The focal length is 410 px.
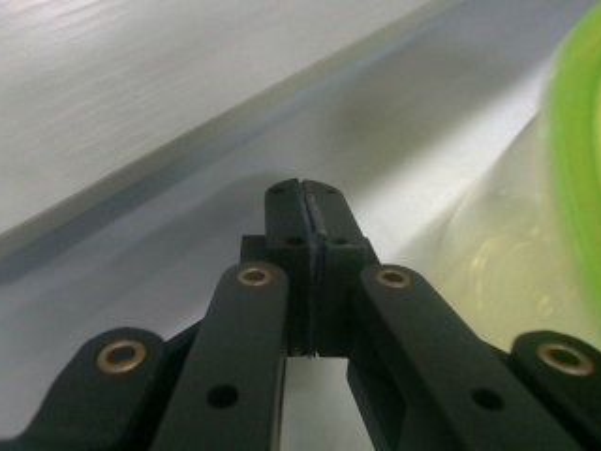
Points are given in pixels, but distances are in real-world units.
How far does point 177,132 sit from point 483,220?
8.9cm

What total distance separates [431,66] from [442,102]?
0.02 m

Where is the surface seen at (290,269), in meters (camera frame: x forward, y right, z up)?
(0.081, -0.002, -0.009)

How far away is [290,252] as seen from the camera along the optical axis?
0.266ft

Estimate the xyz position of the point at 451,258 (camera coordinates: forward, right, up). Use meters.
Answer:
(0.114, 0.041, -0.009)

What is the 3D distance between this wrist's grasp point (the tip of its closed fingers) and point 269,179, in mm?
20

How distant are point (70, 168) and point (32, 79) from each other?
1.08 inches

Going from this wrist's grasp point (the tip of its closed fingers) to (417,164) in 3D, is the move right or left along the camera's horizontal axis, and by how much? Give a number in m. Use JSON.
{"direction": "right", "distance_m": 0.035}

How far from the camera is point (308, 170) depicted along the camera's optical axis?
0.12 m

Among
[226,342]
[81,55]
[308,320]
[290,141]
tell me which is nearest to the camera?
[226,342]

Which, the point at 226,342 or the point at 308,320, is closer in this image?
the point at 226,342

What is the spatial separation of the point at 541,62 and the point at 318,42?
0.10 metres

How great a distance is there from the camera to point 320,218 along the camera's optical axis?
9.0 centimetres

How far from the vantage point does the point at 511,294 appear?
0.370 feet

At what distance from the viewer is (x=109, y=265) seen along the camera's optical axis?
0.10m

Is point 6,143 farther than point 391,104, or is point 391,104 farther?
point 391,104

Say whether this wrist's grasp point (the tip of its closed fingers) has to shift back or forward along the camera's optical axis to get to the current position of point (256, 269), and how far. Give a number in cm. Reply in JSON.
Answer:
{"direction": "back", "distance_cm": 3.5}

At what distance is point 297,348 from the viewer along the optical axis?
82mm

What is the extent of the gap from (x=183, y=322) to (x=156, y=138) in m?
0.05

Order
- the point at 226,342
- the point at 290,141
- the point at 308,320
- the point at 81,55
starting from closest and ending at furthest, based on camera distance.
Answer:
the point at 226,342 < the point at 308,320 < the point at 81,55 < the point at 290,141

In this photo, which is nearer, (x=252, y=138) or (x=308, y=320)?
(x=308, y=320)

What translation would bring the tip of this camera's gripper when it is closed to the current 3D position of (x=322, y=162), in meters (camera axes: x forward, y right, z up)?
(0.013, 0.004, 0.021)

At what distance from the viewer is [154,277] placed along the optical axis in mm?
100

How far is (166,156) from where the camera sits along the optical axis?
3.99 inches

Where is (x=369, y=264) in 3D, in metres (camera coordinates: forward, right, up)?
(0.084, 0.014, -0.008)

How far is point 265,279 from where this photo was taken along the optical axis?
7.5 cm
